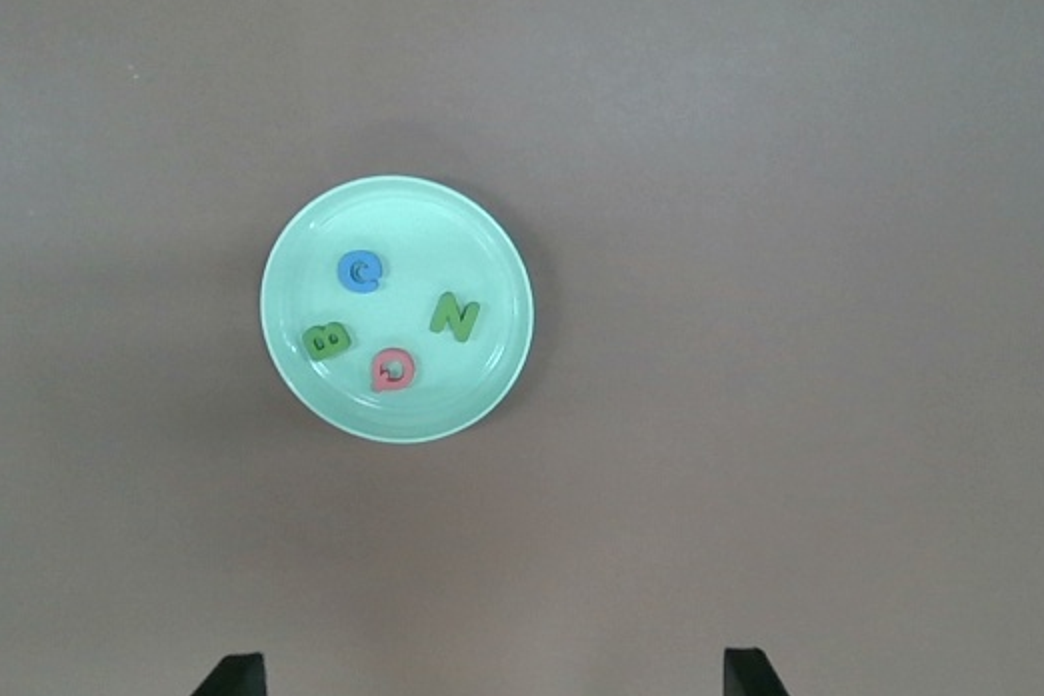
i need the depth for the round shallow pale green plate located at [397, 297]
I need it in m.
0.584m, roughly.
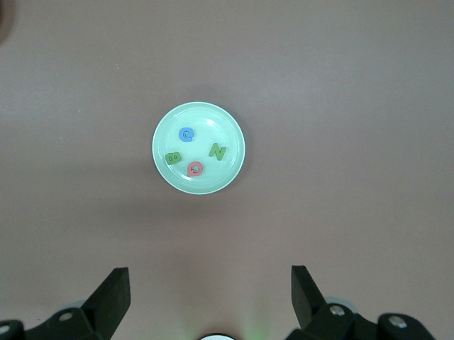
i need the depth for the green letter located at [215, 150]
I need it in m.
0.607m, roughly.
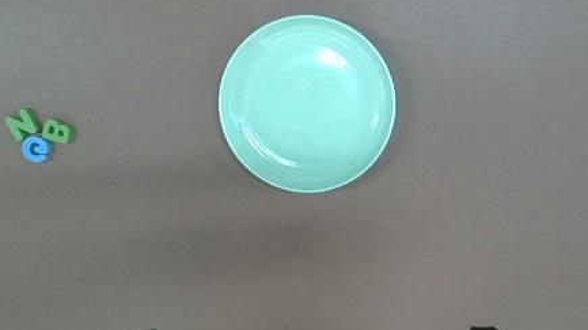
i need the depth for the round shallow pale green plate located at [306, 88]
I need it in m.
0.607m, roughly.
